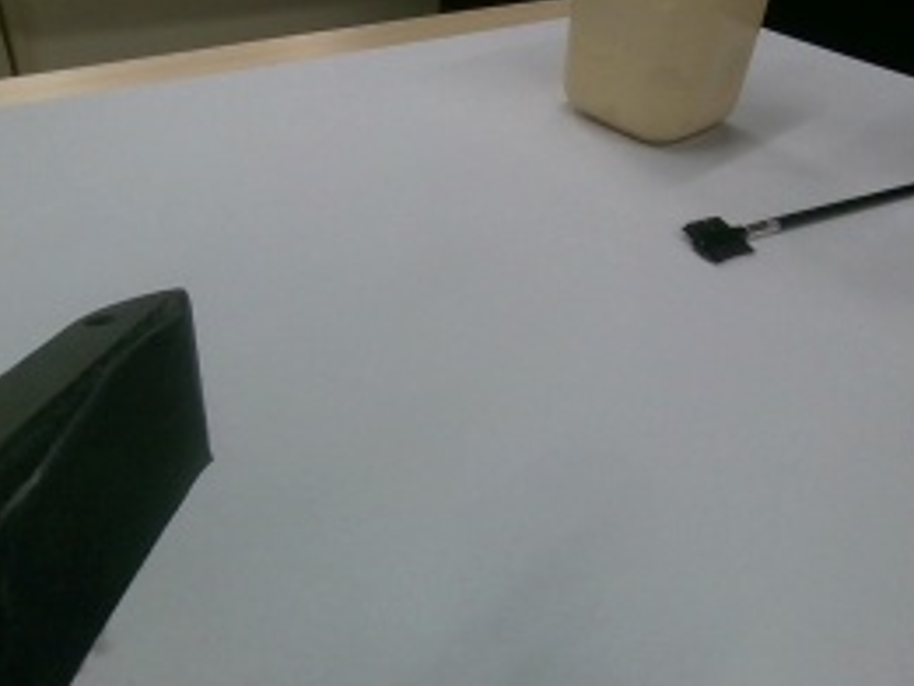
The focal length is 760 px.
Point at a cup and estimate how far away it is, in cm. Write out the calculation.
Location: (667, 12)
Edge pixels: (570, 3), (753, 36)
Size in the image = sqrt((753 - 570)^2 + (36 - 3)^2) = 186 px
Physical size ≈ 9.7 cm
Distance from the camera = focal length * physical size / size in the image = 760 * 9.7 / 186 = 39.6 cm
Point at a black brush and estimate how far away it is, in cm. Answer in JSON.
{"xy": [796, 218], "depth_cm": 34.8}
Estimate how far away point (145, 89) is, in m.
0.408
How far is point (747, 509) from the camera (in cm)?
21.0
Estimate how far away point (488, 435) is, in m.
0.223
